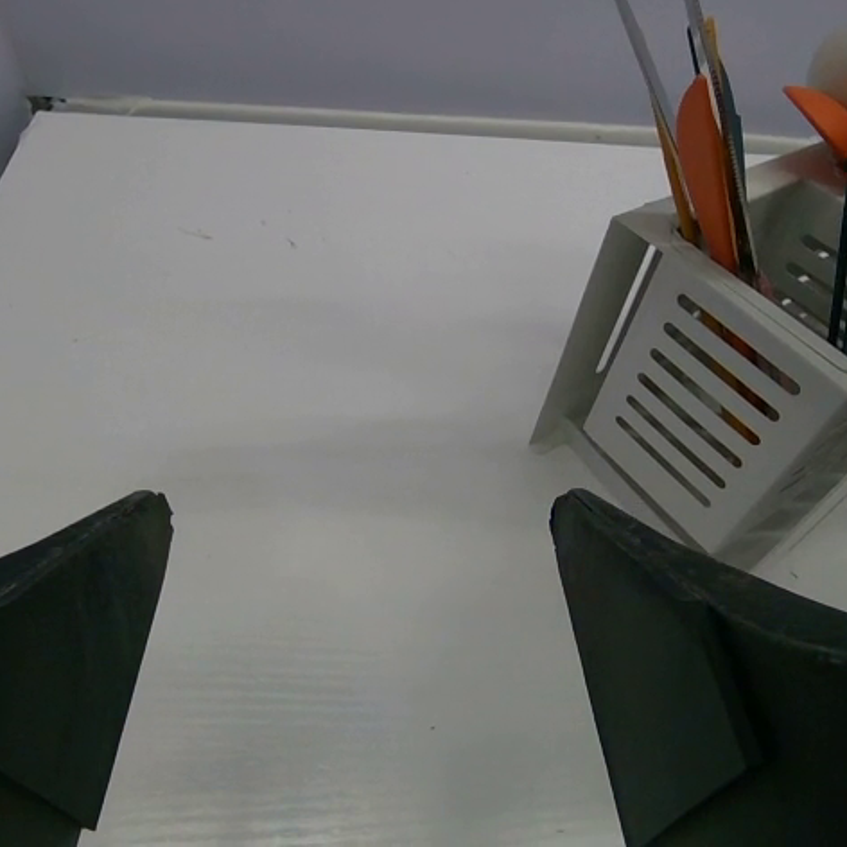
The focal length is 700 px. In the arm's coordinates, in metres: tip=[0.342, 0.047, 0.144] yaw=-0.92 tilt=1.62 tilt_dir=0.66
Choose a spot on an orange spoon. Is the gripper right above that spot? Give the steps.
Orange spoon: at (833, 121)
Spot straight below the gripper: (350, 723)
Error right in the image ≈ 0.157 m
Error up in the image ≈ 0.148 m
Image right, in the arm's axes = (cos(yaw), sin(yaw)) = (cos(-0.92), sin(-0.92)) = (0.606, -0.796)
Image up, in the arm's axes = (-sin(yaw), cos(yaw)) = (0.796, 0.606)
Move = error right * image right + error up * image up = 0.157 * (0.606, -0.796) + 0.148 * (0.796, 0.606) = (0.213, -0.035) m
New position = tip + move = (0.342, 0.047) + (0.213, -0.035) = (0.555, 0.012) m
Distance to move = sqrt(0.213^2 + (-0.035)^2) = 0.216 m
Lined up (within 0.02 m)? 0.216 >= 0.02, so no
